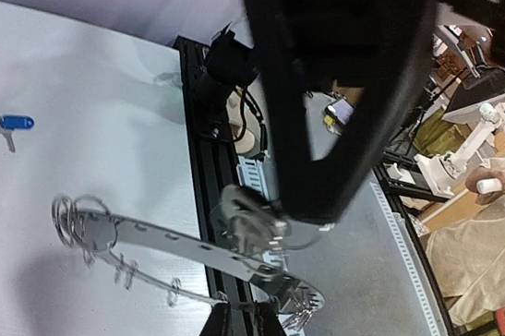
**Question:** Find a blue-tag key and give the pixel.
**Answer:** [16, 122]

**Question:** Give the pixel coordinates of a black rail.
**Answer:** [211, 137]

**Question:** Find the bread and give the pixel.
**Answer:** Not visible

